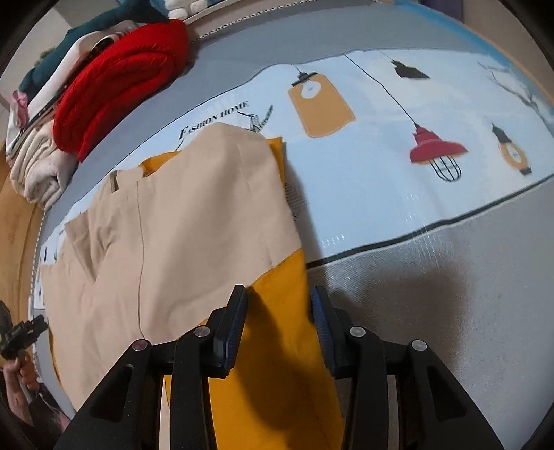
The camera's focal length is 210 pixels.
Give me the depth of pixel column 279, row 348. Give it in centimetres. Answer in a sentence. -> Pixel column 279, row 348 has a depth from the camera of 11.2 centimetres.
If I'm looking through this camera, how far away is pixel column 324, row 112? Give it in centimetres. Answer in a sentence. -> Measured from the camera, pixel column 324, row 112 is 21.9 centimetres away.
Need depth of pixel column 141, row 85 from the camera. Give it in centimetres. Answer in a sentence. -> In camera coordinates, pixel column 141, row 85 has a depth of 44.0 centimetres.
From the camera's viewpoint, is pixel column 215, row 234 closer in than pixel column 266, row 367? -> No
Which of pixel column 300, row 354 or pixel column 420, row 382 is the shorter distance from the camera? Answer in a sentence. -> Looking at pixel column 300, row 354 and pixel column 420, row 382, what sits nearer the lens is pixel column 420, row 382.
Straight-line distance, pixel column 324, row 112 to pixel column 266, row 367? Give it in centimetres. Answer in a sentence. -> The distance separating pixel column 324, row 112 and pixel column 266, row 367 is roughly 25.0 centimetres.
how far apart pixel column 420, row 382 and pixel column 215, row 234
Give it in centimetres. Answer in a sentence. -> Taking depth into account, pixel column 420, row 382 and pixel column 215, row 234 are 15.4 centimetres apart.
